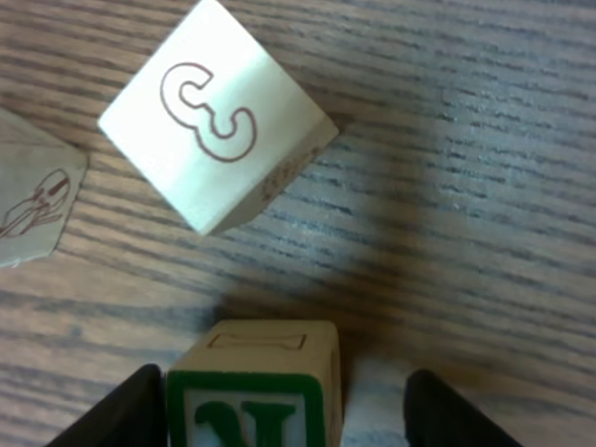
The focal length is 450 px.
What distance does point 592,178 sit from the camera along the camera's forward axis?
0.312 feet

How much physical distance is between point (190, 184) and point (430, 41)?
61 mm

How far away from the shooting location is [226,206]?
0.08m

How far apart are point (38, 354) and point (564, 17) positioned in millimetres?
152

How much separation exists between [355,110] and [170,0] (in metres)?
0.05

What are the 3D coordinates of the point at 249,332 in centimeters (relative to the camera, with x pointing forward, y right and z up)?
(10.0, -1.1, -2.4)

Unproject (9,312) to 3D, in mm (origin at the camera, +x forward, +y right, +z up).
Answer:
(123, -80, -25)

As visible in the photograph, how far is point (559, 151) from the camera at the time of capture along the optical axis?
0.314ft

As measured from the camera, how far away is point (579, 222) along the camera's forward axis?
96 mm

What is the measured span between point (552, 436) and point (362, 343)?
0.05 m

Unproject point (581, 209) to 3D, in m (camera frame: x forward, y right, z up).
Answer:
(0.096, 0.061, 0.003)

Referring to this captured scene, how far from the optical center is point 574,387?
0.328 ft

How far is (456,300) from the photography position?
10.3cm

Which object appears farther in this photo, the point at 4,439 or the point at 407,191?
the point at 4,439

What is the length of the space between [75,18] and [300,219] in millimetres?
75

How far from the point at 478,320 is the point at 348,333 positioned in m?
0.03

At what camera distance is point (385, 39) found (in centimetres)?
10.0

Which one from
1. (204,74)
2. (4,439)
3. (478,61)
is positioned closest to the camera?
(204,74)

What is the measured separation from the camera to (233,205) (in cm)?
7.8

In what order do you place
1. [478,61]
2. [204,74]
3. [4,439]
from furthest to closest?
1. [4,439]
2. [478,61]
3. [204,74]

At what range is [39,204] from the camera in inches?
4.09

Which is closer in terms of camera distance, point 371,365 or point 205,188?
point 205,188
